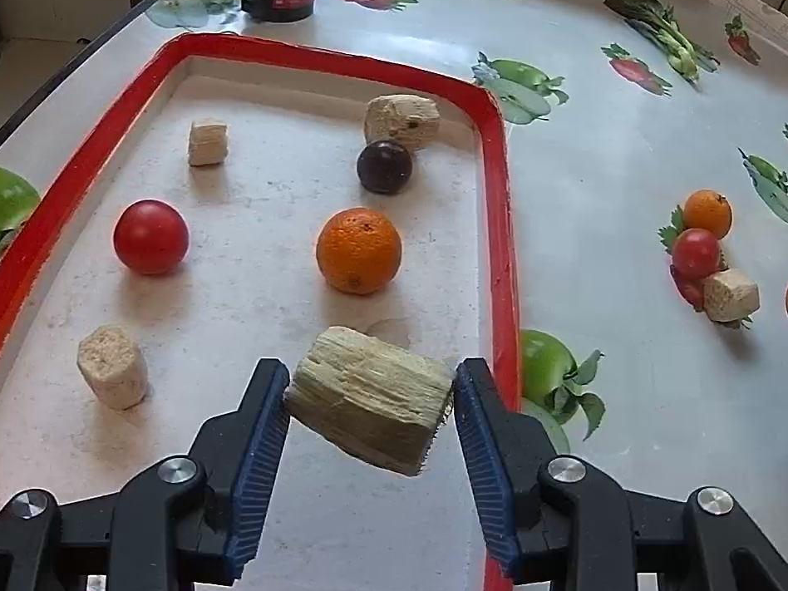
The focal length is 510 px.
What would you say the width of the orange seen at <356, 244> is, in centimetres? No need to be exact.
Looks like 4 cm.

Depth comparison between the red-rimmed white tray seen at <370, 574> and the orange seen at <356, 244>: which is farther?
Farther: the orange

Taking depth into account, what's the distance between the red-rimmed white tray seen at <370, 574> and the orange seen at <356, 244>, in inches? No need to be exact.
Looks like 5 in.

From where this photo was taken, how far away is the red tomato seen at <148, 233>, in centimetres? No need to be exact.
Approximately 20 cm.

